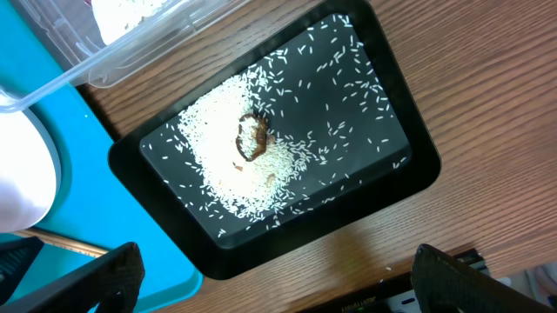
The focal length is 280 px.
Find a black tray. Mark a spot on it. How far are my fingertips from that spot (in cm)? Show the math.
Where the fingertips would meet: pixel (275, 259), depth ≈ 9.5 cm
Black tray: pixel (379, 183), depth ≈ 29.8 cm
Forward = object depth − fingertip depth = 29.8 − 9.5 = 20.3 cm
Right of the fingertips ≈ 11.0 cm
Down from the fingertips ≈ -0.5 cm
Distance = √(forward² + right² + down²) = √(20.3² + 11.0² + (-0.5)²) = 23.1 cm
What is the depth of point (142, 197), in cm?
28.7
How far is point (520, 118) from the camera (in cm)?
27.3
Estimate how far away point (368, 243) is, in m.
0.335
